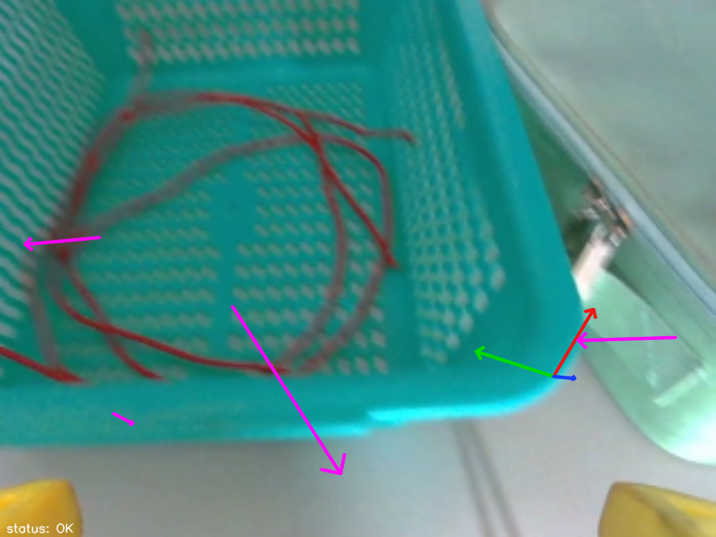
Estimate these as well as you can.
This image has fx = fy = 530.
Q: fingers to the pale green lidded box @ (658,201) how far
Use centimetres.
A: The straight-line distance between the gripper tips and the pale green lidded box @ (658,201) is 17.4 cm.
